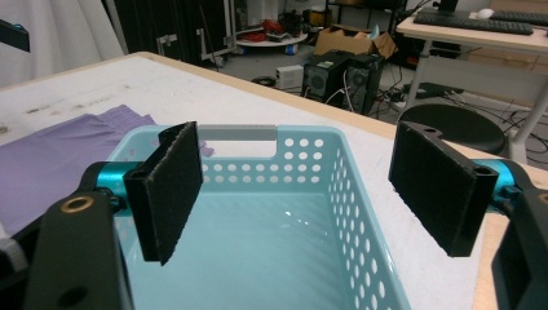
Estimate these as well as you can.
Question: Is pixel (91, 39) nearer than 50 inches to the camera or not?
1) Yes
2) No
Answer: 2)

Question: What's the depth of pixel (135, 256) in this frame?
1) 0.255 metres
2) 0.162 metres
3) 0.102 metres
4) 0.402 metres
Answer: 1)

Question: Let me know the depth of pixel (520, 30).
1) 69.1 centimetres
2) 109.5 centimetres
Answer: 2)

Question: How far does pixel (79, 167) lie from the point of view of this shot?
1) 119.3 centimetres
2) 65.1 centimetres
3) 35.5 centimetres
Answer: 3)

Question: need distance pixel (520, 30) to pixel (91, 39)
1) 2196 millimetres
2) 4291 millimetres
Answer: 1)

